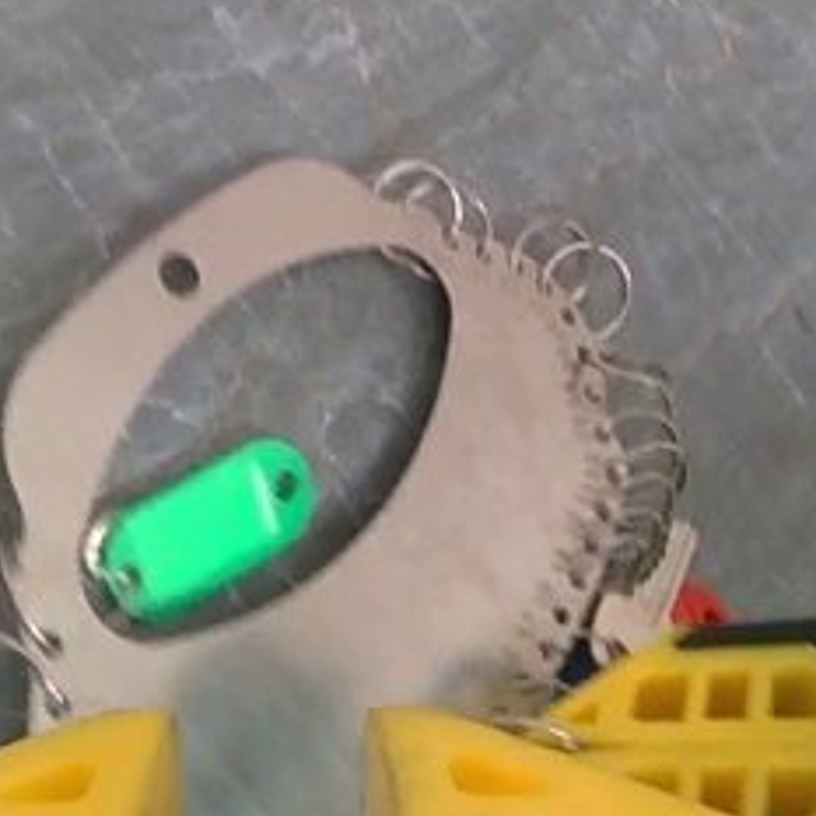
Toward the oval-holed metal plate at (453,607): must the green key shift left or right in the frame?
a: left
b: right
b: right
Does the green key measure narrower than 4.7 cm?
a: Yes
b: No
a: Yes
